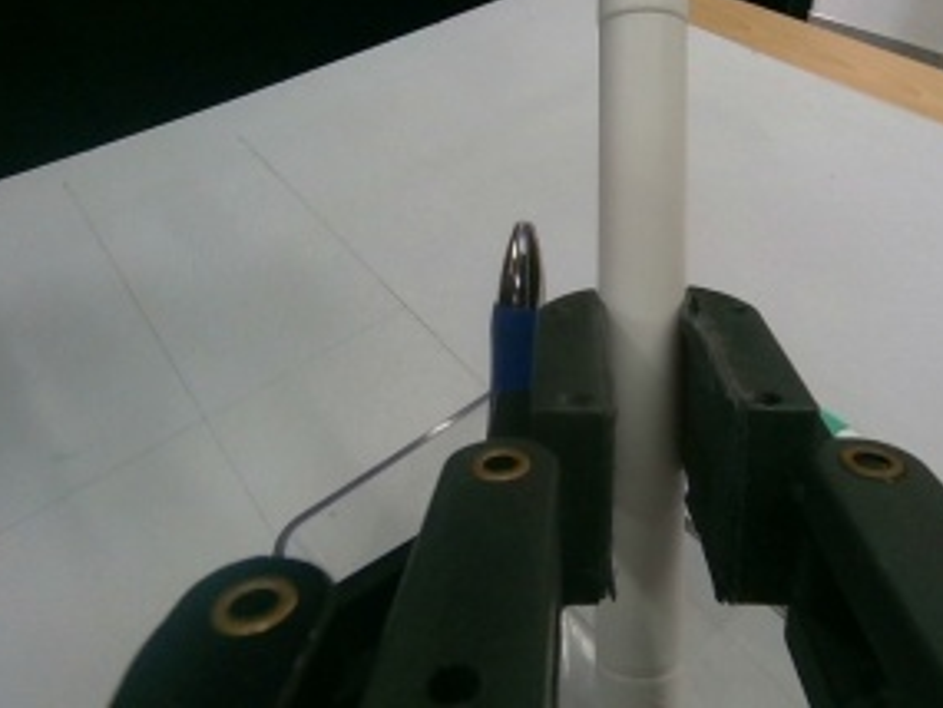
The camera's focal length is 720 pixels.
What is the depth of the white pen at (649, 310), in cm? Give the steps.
True span ≈ 1.0 cm
Opposite edges: (606, 310), (676, 311)
Apparent span = √((676 - 606)² + (311 - 310)²) = 70 px
Depth = focal length · true span / apparent span = 720 · 1.0 / 70 = 10.3 cm
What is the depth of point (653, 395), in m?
0.102
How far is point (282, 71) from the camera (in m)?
0.856
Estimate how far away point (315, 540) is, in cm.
23.9
